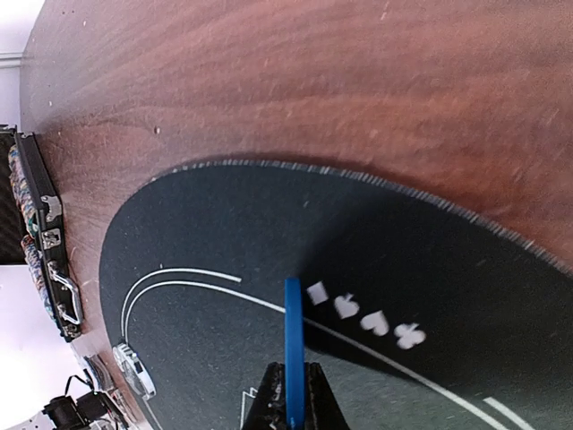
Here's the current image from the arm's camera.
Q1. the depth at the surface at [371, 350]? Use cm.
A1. That's 9.0 cm.

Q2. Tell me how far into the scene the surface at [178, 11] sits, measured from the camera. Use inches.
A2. Depth: 4.3 in.

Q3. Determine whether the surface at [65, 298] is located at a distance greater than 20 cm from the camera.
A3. yes

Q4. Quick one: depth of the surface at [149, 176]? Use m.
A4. I'd say 0.145 m.

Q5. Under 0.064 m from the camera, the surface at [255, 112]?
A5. no

